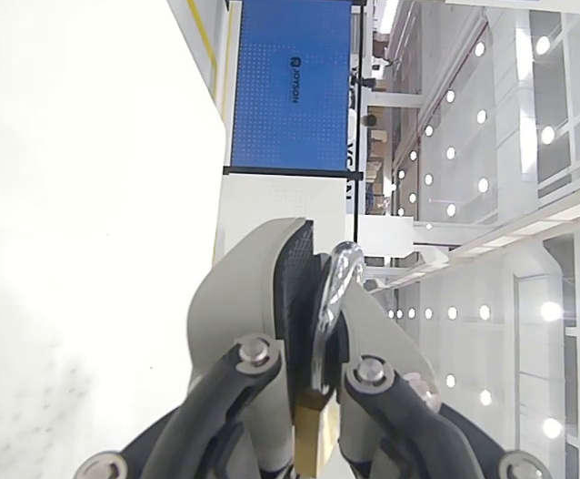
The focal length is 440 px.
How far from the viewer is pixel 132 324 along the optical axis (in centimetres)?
43.3

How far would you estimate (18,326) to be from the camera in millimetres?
261

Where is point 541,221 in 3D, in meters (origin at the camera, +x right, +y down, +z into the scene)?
(4.050, -0.295, 6.709)

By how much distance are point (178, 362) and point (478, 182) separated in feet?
26.059

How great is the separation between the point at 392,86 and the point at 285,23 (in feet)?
17.893

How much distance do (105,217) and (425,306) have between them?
30.700 feet

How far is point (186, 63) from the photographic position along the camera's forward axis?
1.736 ft

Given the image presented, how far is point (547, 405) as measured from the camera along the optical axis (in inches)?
263.45

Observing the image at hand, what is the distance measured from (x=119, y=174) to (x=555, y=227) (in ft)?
26.572

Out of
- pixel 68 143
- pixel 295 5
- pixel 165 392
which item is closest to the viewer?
pixel 68 143

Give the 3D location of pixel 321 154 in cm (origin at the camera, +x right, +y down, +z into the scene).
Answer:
(24.8, -66.3, 343.4)

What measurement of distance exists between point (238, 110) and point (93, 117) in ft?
10.808

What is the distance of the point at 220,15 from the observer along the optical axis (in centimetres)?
333.2

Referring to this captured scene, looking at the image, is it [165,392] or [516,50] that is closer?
[165,392]

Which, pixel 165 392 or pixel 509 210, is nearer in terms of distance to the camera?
pixel 165 392

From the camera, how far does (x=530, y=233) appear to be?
719.2 cm

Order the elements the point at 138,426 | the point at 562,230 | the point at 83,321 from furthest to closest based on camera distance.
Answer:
the point at 562,230 > the point at 138,426 > the point at 83,321

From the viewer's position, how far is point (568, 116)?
649.7cm

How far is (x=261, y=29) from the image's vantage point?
353.1 cm

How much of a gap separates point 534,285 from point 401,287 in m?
2.803

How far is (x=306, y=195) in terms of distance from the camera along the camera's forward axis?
133.67 inches

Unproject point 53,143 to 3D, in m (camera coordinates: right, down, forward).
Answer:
(-0.150, -0.060, 0.284)

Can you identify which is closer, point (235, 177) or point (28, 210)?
point (28, 210)
